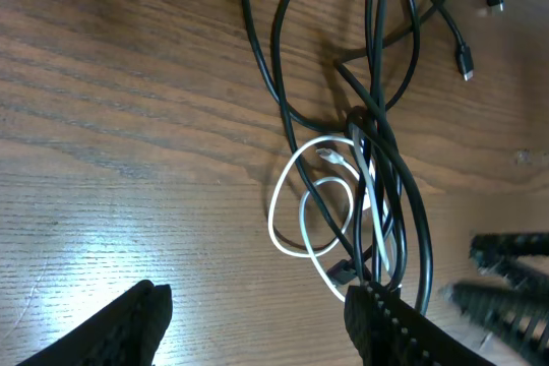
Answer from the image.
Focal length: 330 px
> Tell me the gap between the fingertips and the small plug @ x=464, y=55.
288 mm
